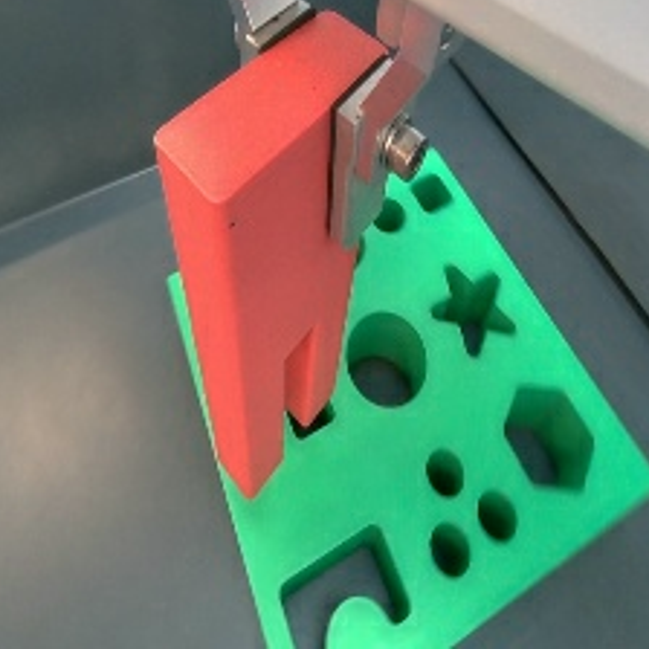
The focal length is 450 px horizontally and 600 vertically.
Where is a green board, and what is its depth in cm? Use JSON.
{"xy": [462, 444], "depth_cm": 27.0}
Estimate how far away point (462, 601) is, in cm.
23.5
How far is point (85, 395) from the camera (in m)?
0.343
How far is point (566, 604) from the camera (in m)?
0.275
